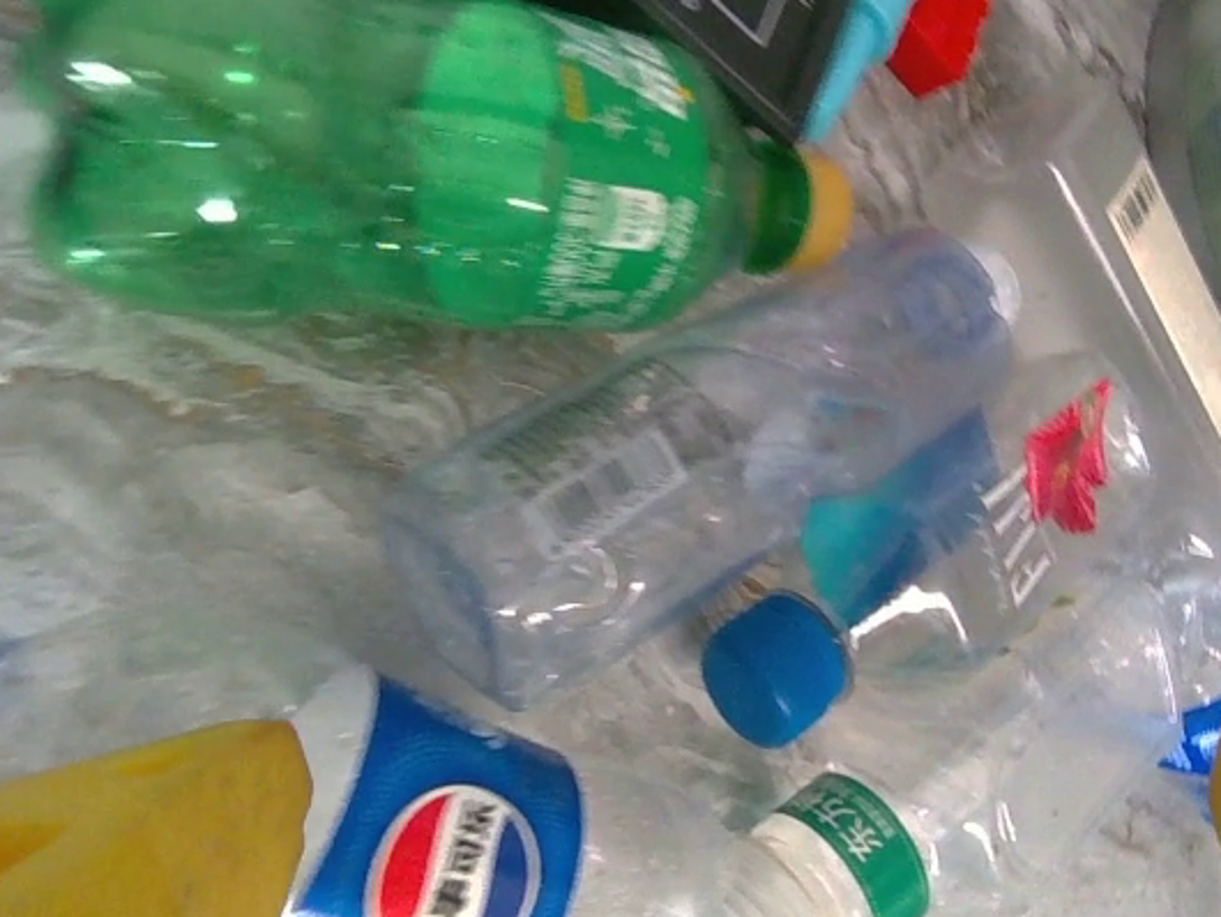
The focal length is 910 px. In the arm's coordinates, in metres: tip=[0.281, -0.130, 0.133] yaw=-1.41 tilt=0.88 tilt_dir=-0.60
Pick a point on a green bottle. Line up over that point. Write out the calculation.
Green bottle: pixel (293, 137)
Spot straight below the gripper: (383, 664)
Offset right in the picture: about -0.037 m
Offset up in the picture: about 0.079 m
Picture right, in the arm's axes = (cos(yaw), sin(yaw)) = (cos(-1.41), sin(-1.41)) = (0.160, -0.987)
Picture up, in the arm's axes = (-sin(yaw), cos(yaw)) = (0.987, 0.160)
Move = offset right * picture right + offset up * picture up = -0.037 * (0.160, -0.987) + 0.079 * (0.987, 0.160) = (0.072, 0.049) m
Target = tip + move = (0.281, -0.130) + (0.072, 0.049) = (0.353, -0.081) m
Distance to move = sqrt(0.072^2 + 0.049^2) = 0.087 m
Lined up already (within 0.02 m)? 0.087 >= 0.02, so no
